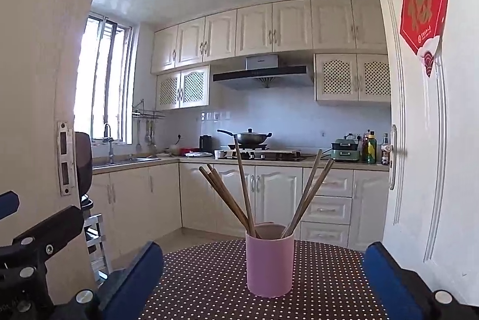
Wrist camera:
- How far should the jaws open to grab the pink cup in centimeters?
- about 7.4 cm
